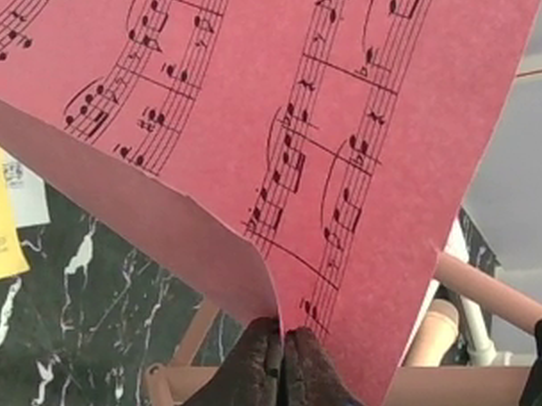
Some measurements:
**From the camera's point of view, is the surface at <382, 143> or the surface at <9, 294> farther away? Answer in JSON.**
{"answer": "surface at <9, 294>"}

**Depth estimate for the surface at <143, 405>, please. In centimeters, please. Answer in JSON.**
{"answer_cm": 47.3}

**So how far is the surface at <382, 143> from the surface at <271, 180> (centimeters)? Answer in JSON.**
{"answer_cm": 2.3}

